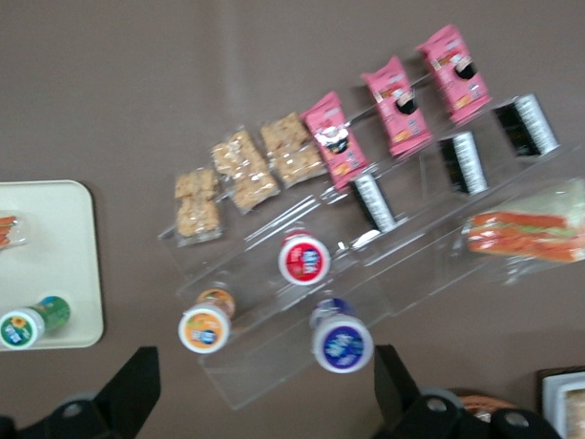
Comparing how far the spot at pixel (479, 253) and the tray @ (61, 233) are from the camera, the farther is the tray @ (61, 233).
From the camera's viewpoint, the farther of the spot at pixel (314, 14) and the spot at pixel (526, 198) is the spot at pixel (314, 14).
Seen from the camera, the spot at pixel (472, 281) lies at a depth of 0.598 metres.
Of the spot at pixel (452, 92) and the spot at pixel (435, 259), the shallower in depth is the spot at pixel (452, 92).
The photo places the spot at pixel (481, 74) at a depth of 0.566 metres.
